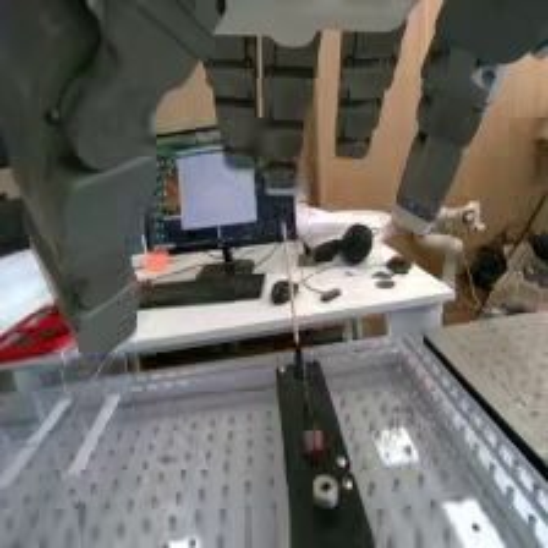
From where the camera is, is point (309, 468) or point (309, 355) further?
point (309, 355)

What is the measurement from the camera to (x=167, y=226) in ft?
4.01

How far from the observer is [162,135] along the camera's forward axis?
3.932ft

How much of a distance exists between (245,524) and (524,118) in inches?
140.14

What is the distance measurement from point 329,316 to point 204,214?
1.868 feet

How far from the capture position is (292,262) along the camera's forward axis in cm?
127.7

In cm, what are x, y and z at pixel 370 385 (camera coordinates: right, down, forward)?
(13.4, 12.2, 48.0)

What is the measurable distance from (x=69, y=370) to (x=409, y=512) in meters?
0.52

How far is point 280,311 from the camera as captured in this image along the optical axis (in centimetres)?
91.4

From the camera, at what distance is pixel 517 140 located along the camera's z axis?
9.531 feet

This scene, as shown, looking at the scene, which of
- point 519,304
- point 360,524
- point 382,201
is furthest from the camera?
point 382,201

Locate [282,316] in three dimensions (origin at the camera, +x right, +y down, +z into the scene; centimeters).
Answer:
(1.3, 8.7, 88.4)

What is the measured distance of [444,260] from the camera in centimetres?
294.5

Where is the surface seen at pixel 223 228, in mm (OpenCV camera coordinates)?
(-192, -119, 1204)

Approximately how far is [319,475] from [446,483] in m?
0.13

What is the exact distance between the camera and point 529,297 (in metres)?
2.11

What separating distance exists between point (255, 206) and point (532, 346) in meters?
0.86

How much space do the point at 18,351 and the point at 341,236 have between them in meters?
1.04

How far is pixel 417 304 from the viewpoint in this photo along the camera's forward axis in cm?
89.6

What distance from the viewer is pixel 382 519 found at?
1.007 feet

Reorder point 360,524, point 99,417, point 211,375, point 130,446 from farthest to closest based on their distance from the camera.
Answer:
point 211,375 > point 99,417 > point 130,446 > point 360,524

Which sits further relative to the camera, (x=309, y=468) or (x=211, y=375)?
(x=211, y=375)
